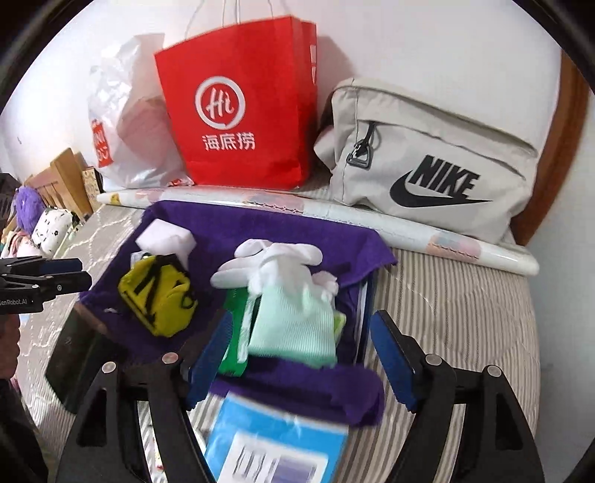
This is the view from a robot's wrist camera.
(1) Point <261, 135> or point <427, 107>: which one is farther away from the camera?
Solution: Point <261, 135>
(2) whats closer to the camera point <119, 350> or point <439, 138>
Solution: Point <119, 350>
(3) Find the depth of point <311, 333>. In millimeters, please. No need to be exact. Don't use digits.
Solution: One hundred seventy-six millimetres
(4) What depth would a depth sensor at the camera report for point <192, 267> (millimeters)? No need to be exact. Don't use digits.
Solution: Two hundred sixty-eight millimetres
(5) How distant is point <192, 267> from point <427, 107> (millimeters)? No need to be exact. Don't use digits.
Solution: Three hundred fifty-eight millimetres
